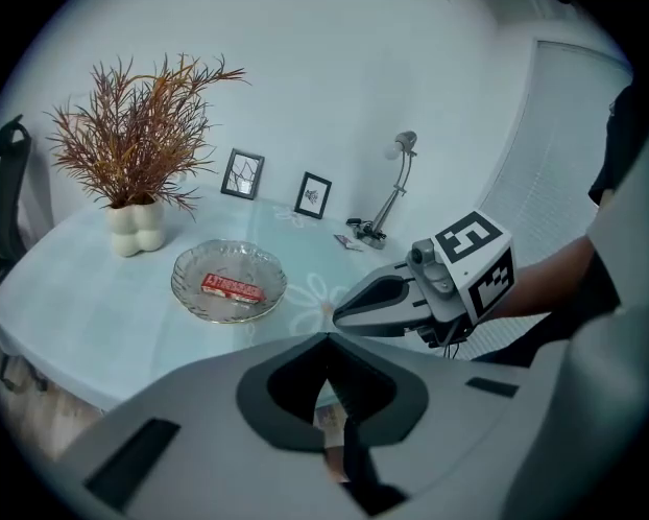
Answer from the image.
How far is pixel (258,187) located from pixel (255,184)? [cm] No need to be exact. 5 centimeters.
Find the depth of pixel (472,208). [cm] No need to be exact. 51 centimeters.
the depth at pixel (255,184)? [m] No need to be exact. 0.48 meters.
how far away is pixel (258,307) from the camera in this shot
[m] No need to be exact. 0.20 meters.
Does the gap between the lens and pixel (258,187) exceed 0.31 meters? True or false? True.
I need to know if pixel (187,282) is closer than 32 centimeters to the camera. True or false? True.
